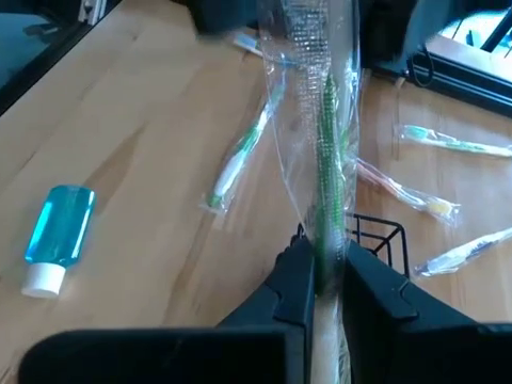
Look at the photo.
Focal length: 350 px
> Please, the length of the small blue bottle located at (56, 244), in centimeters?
Best guess, 9.1 centimeters.
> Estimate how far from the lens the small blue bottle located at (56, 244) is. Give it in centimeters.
Around 26.3 centimeters.
